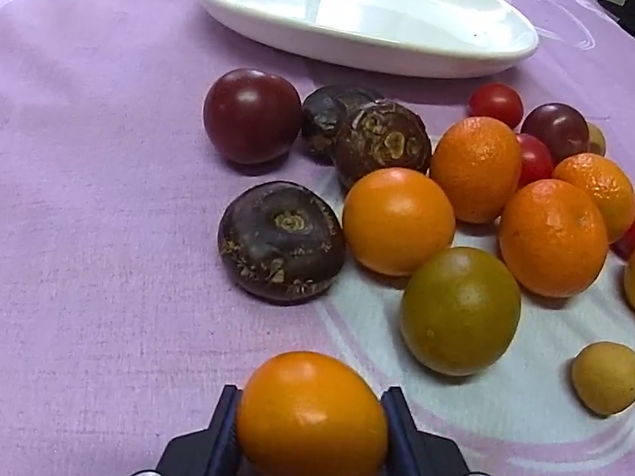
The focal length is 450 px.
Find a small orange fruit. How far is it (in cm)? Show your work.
Pixel: (312, 423)
Edge pixels: (239, 410), (388, 440)
Apparent span = √((388 − 239)² + (440 − 410)²) = 152 px
Real span ≈ 3.5 cm
Depth = focal length × real span ÷ apparent span = 450 × 3.5 ÷ 152 = 10.4 cm
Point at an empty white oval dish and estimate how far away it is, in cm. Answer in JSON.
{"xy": [362, 10], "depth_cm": 29.8}
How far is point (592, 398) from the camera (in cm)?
12.7
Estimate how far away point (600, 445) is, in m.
0.13
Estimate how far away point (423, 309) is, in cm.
12.2
